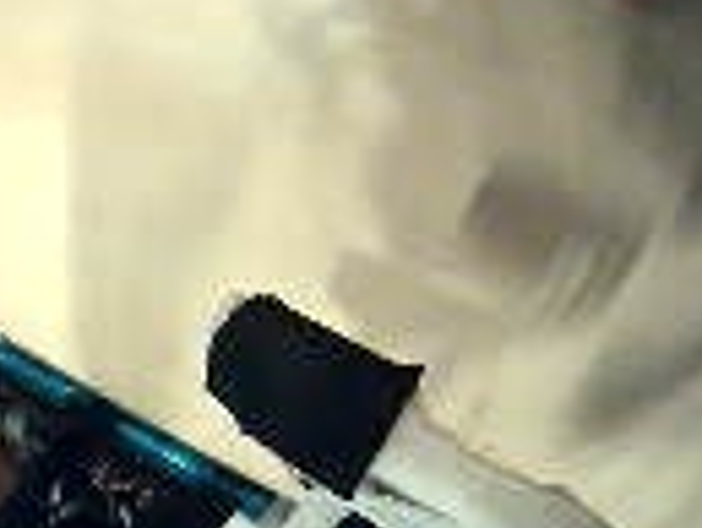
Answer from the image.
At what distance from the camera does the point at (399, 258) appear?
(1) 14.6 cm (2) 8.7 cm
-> 1
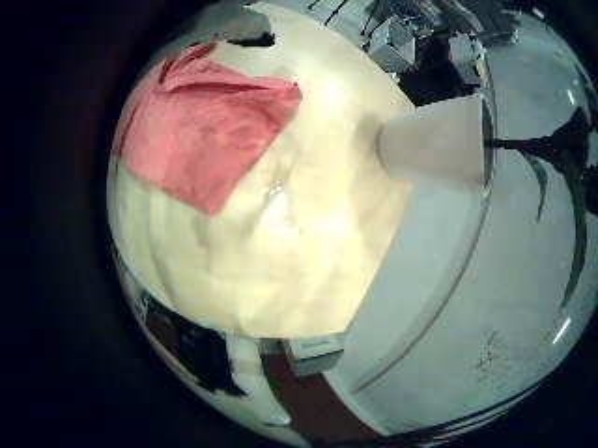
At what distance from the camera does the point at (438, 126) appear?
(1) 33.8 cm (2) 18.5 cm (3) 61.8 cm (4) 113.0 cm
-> 2
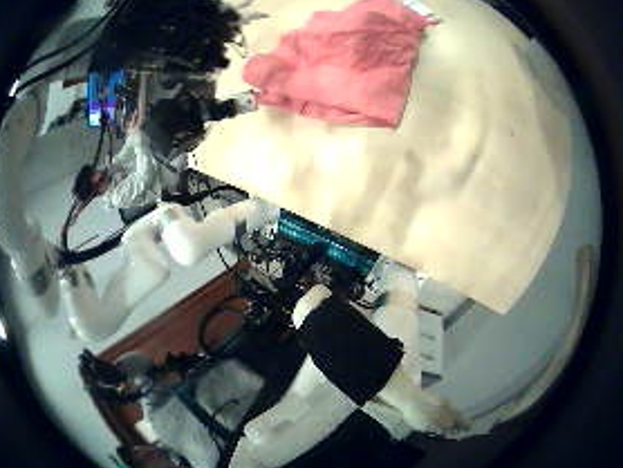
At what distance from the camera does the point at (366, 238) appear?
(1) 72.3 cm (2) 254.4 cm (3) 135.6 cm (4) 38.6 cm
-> 4
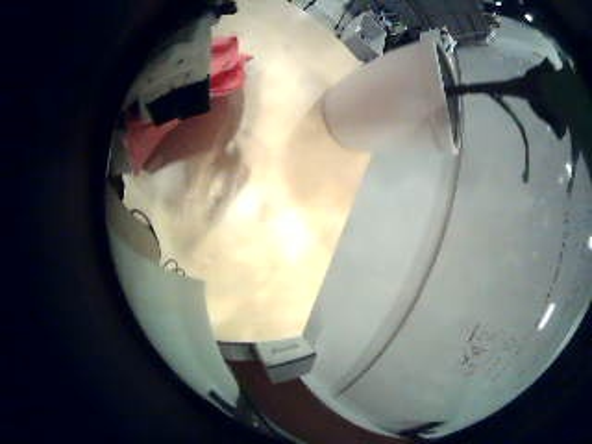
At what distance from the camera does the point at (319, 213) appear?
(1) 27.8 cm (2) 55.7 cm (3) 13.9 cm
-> 1
